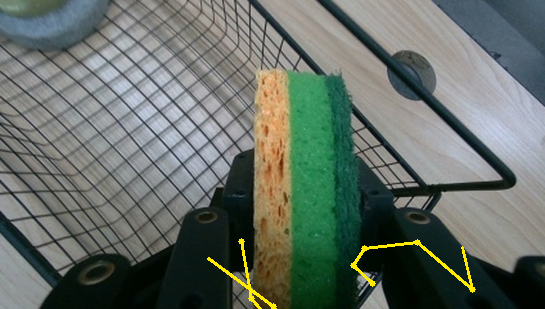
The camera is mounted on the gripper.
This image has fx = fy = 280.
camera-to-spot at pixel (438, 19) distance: 270 mm
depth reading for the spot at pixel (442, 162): 236 mm
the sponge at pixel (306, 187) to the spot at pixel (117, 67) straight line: 198 mm
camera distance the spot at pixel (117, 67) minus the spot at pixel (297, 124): 134 mm
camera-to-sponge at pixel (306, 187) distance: 67 mm
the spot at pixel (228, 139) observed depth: 207 mm
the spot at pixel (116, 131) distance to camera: 195 mm
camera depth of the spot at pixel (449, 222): 225 mm
